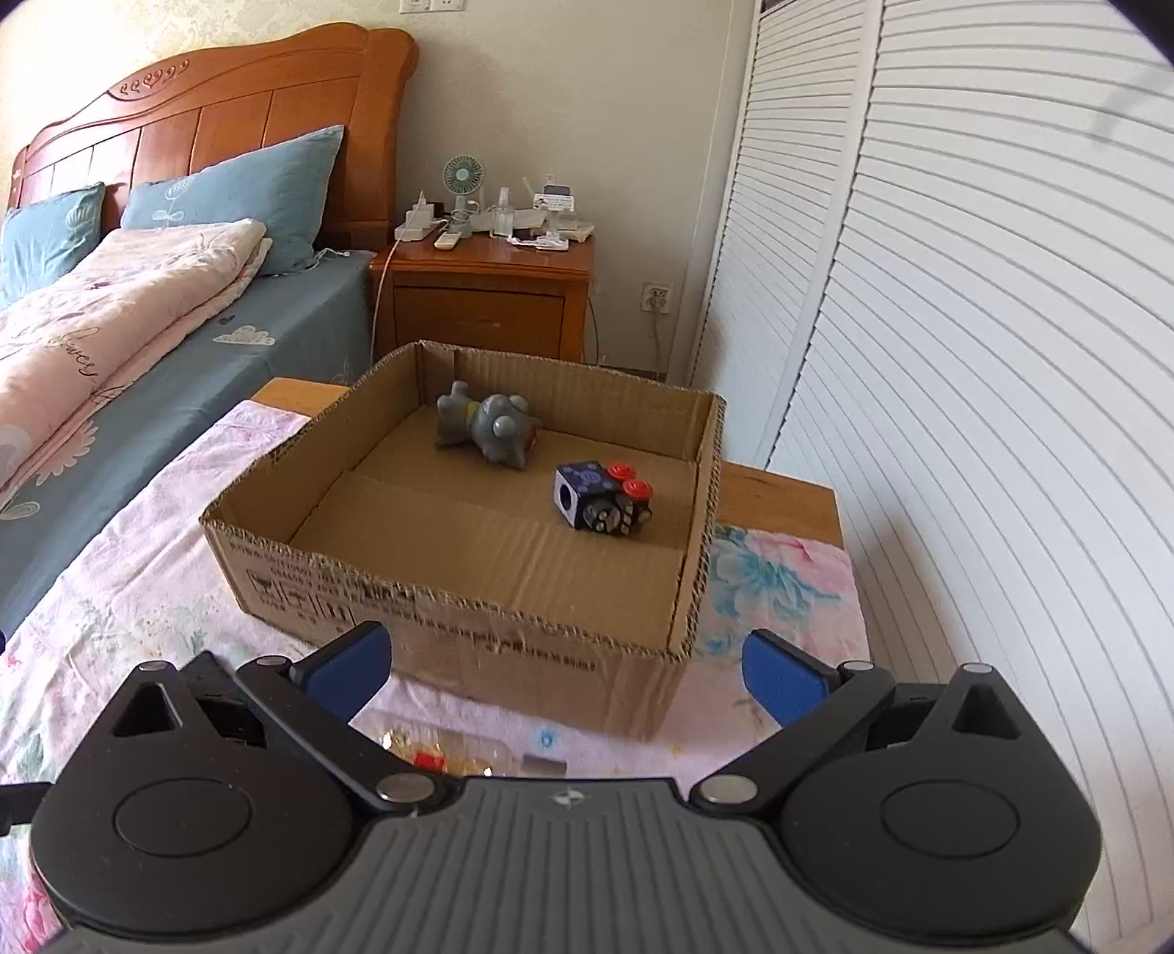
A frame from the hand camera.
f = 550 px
> 6cm wide hole, the black toy train block pass or not
Answer yes or no.
Yes.
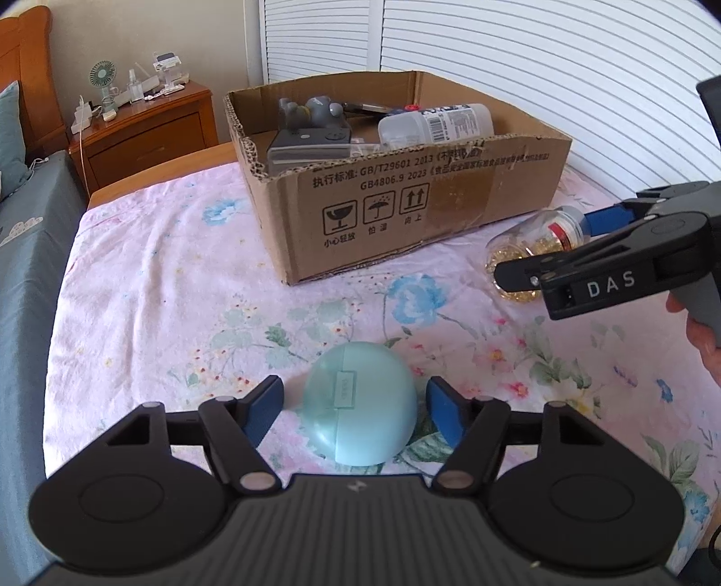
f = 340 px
> 9cm wide hole, the pale blue egg-shaped plastic case pass or not
Answer yes or no.
Yes.
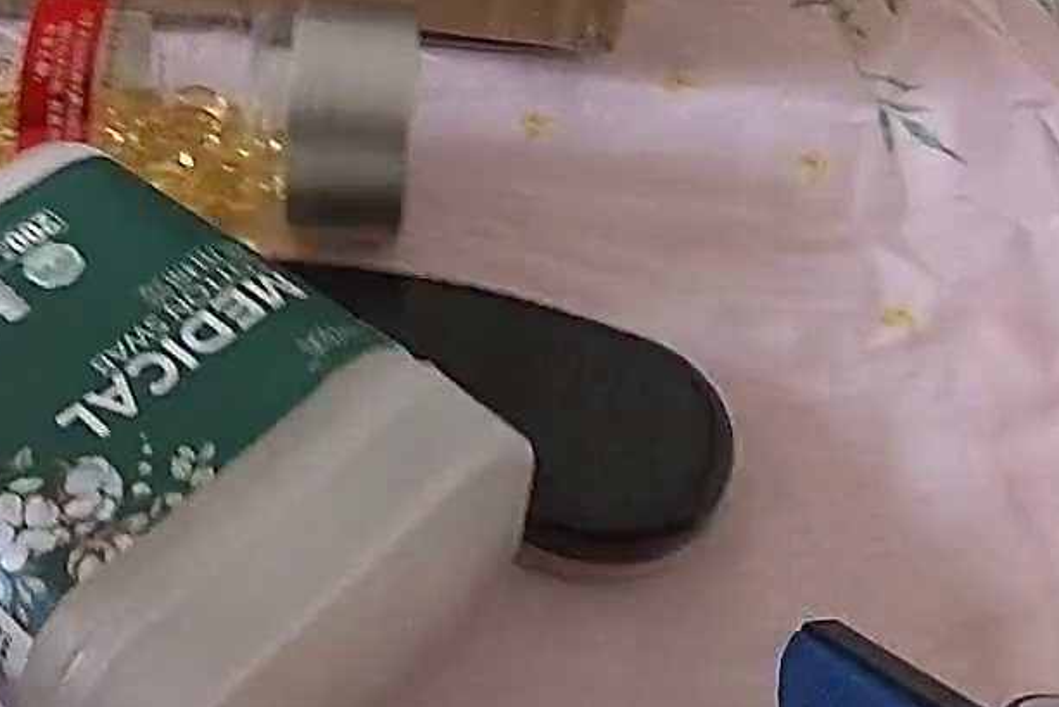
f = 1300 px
> 3cm wide hole, the silver cap pass or not
Answer yes or no.
Yes.
